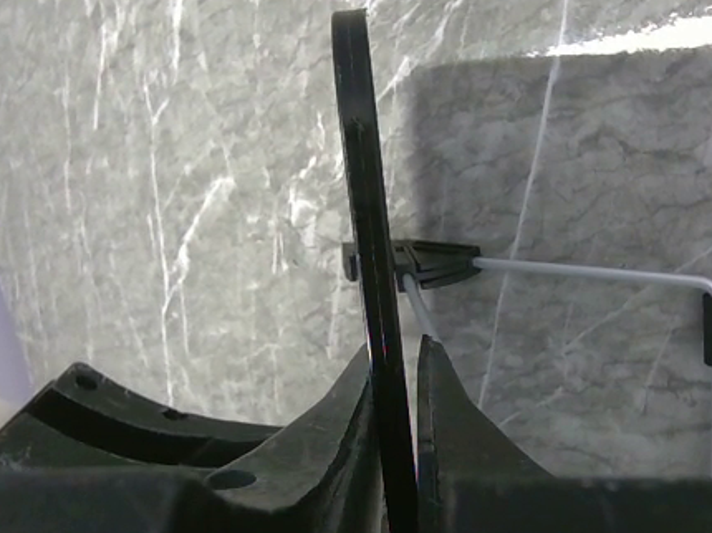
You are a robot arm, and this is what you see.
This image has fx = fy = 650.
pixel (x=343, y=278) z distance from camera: 0.37m.
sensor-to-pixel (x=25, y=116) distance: 0.60m.
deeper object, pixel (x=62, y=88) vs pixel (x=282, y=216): Pixel (x=62, y=88).
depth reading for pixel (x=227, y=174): 0.42m.
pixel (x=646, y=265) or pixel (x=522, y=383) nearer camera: Pixel (x=646, y=265).
